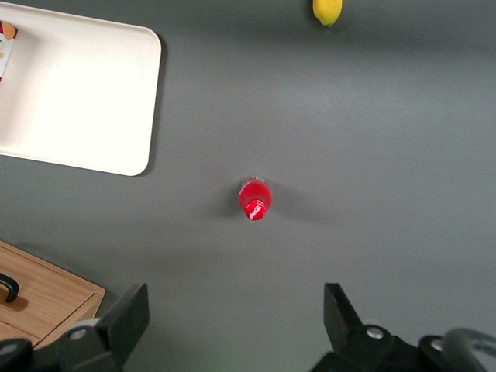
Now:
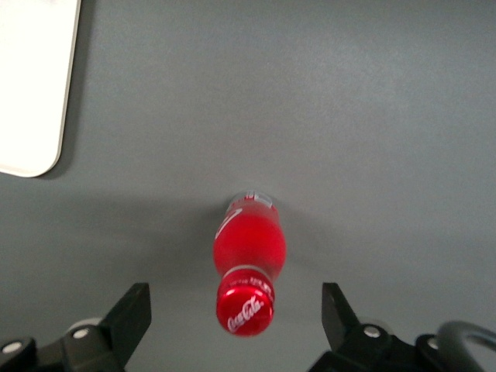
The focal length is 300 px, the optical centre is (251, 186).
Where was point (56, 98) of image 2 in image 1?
[145, 133]
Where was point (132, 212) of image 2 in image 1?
[187, 192]
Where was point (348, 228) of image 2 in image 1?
[306, 193]
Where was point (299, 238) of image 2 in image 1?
[279, 200]
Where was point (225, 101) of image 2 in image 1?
[235, 128]
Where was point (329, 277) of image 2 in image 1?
[298, 220]
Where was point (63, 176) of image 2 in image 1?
[149, 174]
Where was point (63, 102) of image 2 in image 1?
[149, 135]
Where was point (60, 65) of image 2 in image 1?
[147, 115]
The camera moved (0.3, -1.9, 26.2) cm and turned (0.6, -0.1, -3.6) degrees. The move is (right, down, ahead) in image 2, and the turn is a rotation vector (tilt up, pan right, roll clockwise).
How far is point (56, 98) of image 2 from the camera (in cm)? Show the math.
In image 1: (145, 133)
Lens distortion: small
Corrected for the turn = (145, 133) rotated by (-0.6, 0.1, 3.6) degrees = (149, 130)
Shift in x = 149 - 56 = 93 px
Pixels from centre = 149 - 251 = -102 px
Depth = (focal length · move right - pixels from centre · move ahead) / shift = (300 · 0.3 - (-102) · 26.2) / 93 = (90 - (-2672.4)) / 93 = 2762.4 / 93 = 29.7 cm
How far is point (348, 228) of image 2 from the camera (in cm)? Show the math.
In image 1: (306, 193)
Lens distortion: small
Corrected for the turn = (306, 193) rotated by (-0.6, 0.1, 3.6) degrees = (306, 200)
Shift in x = 306 - 348 = -42 px
Pixels from centre = 306 - 251 = 55 px
Depth = (focal length · move right - pixels from centre · move ahead) / shift = (300 · 0.3 - 55 · 26.2) / (-42) = (90 - 1441) / (-42) = -1351 / (-42) = 32.2 cm
